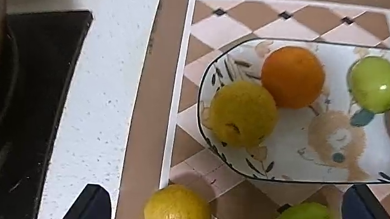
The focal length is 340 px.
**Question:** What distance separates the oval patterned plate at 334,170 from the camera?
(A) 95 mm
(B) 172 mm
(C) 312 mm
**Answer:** (C)

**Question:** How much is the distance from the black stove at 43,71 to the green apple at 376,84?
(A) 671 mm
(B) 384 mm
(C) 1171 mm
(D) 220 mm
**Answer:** (B)

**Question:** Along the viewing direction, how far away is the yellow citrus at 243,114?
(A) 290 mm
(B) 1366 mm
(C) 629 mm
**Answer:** (A)

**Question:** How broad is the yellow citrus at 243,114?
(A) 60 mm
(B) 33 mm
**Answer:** (A)

